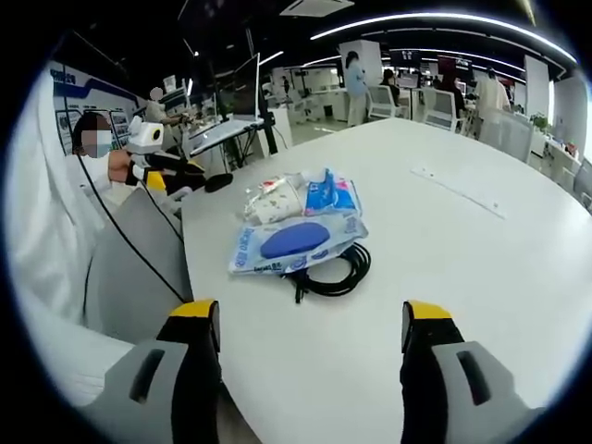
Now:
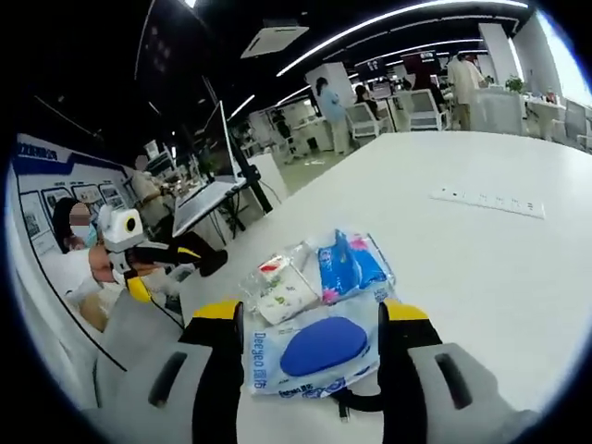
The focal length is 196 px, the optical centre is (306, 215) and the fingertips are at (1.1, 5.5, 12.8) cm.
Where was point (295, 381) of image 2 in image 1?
[268, 260]
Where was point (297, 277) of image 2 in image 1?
[290, 190]
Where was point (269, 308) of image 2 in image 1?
[263, 207]
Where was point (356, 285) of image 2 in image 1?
[331, 203]
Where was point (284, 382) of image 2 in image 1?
[259, 261]
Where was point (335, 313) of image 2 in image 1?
[310, 220]
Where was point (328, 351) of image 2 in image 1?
[298, 242]
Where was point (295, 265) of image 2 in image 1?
[291, 183]
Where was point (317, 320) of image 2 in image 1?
[296, 224]
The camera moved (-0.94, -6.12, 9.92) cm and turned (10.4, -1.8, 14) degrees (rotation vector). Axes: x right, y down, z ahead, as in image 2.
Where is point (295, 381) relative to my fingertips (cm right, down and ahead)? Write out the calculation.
In image 1: (268, 260)
Lens distortion: too large to triangulate
Estimated depth ≈ 16.0 cm
Right of the camera ≈ -1.3 cm
Down from the camera ≈ 18.7 cm
Offset = (right, down, depth) − fingertips = (-1.3, 18.7, 16.0) − (1.1, 5.5, 12.8) = (-2.4, 13.2, 3.2) cm
Is that point where the fingertips would close? no
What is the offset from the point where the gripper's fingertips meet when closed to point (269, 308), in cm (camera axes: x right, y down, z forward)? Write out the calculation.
In image 1: (263, 207)
Lens distortion: too large to triangulate
Estimated depth ≈ 24.5 cm
Right of the camera ≈ -5.2 cm
Down from the camera ≈ 12.9 cm
Offset = (right, down, depth) − fingertips = (-5.2, 12.9, 24.5) − (1.1, 5.5, 12.8) = (-6.3, 7.4, 11.7) cm
Is that point where the fingertips would close? no
